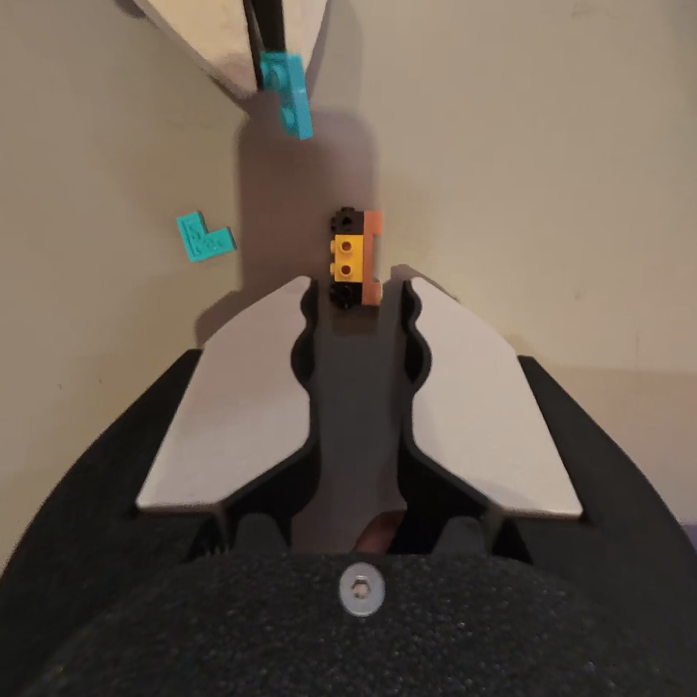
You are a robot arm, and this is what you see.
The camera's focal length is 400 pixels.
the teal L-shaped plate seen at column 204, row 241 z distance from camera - 14.0 centimeters
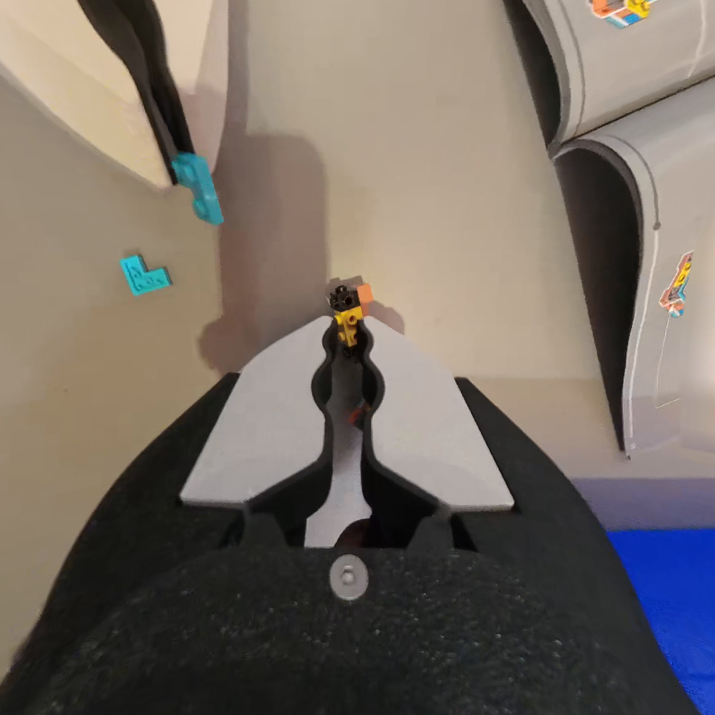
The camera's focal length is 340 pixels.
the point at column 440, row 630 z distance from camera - 4.7 centimeters
